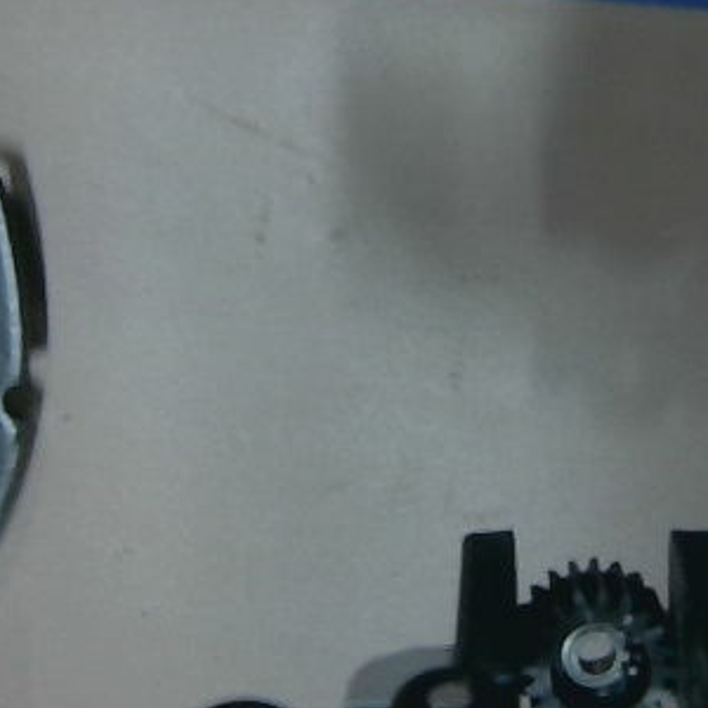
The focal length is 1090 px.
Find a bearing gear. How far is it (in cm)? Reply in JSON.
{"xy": [598, 676], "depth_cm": 14.4}
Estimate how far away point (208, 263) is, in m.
0.21
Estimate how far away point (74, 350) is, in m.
0.22
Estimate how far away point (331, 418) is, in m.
0.22
